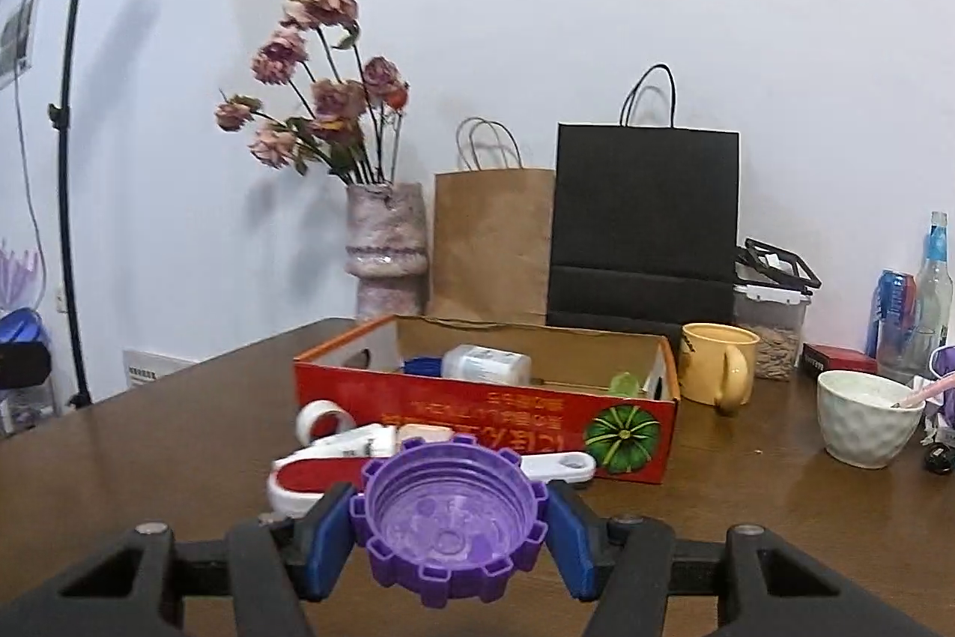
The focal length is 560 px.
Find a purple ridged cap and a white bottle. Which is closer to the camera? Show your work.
Purple ridged cap: pixel (450, 514), depth ≈ 13.9 cm
White bottle: pixel (487, 363), depth ≈ 58.5 cm
Comparison: 13.9 < 58.5
Closer: purple ridged cap
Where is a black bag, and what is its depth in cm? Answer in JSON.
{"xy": [644, 225], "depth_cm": 68.4}
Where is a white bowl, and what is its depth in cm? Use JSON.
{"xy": [864, 413], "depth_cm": 38.5}
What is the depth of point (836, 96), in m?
0.604
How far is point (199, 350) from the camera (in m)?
1.242
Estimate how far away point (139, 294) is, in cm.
129.5
